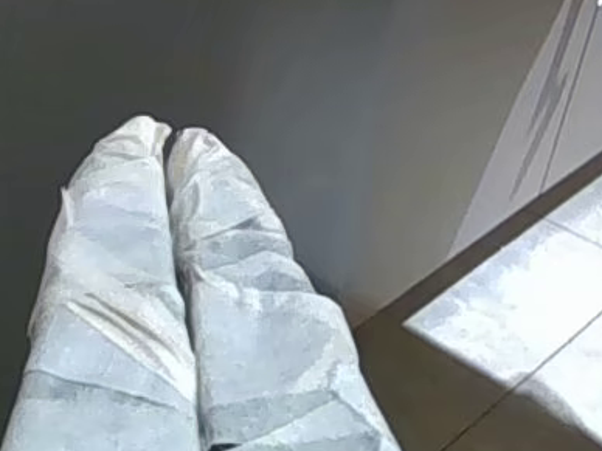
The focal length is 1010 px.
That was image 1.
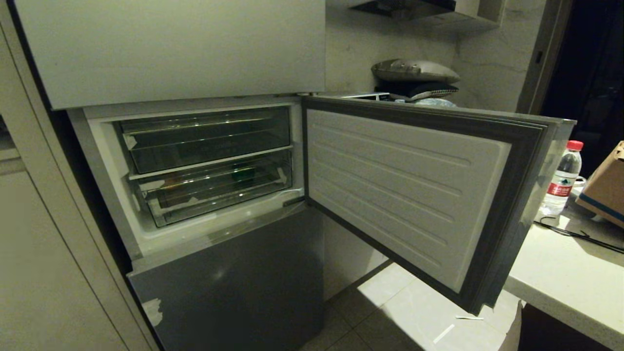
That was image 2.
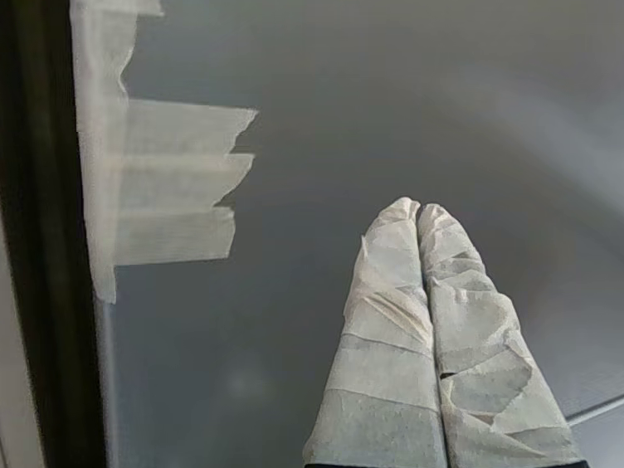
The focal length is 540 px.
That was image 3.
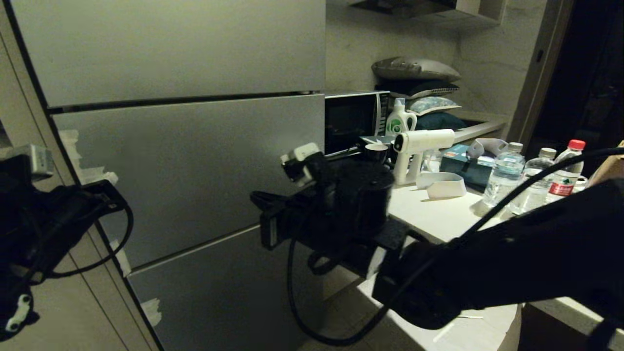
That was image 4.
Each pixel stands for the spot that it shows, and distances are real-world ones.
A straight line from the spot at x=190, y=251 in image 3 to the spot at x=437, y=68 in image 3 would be 0.4 ft long.
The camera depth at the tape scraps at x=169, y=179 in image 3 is 0.6 ft.
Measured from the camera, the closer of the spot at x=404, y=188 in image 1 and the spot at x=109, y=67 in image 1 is the spot at x=109, y=67 in image 1.
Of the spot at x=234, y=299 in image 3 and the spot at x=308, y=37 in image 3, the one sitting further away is the spot at x=234, y=299 in image 3.
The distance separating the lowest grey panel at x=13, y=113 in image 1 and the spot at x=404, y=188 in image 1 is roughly 2.5 ft.
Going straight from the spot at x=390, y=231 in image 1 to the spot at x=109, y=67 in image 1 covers 2.4 ft.
